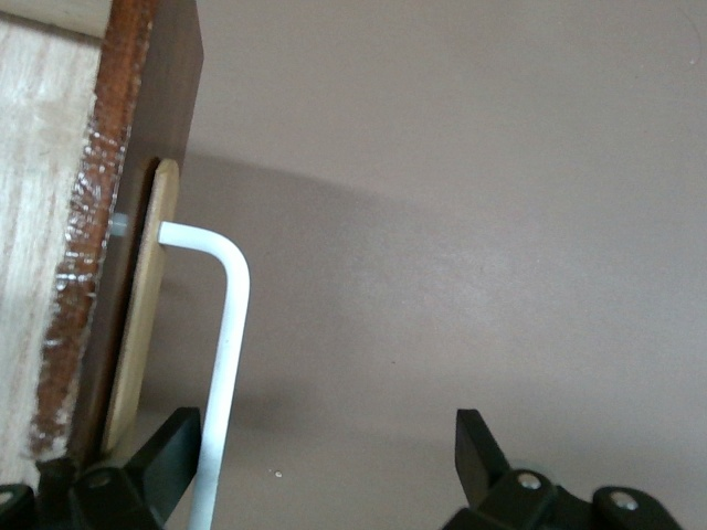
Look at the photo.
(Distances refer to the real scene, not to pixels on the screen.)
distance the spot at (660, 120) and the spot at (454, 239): Roughly 21.8 cm.
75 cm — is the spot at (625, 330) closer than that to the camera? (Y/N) Y.
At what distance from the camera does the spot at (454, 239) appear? Roughly 31.7 cm.
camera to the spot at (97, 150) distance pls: Roughly 10.2 cm.
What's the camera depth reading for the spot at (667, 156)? Roughly 36.1 cm.
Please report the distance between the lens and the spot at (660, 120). Roughly 36.2 cm.
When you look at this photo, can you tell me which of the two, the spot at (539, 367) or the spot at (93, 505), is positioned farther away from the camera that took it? The spot at (539, 367).
